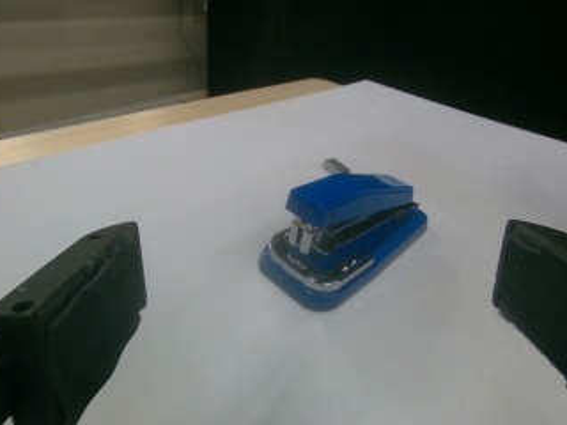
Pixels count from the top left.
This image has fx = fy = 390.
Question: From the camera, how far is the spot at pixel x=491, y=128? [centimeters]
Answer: Depth: 51.4 cm.

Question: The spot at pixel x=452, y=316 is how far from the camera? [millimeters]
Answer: The spot at pixel x=452, y=316 sits about 224 mm away.

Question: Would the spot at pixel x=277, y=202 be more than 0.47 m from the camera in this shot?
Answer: no

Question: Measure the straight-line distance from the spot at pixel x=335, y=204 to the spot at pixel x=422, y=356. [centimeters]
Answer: I get 9.0 cm.

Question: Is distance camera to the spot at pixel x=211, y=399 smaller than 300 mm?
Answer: yes

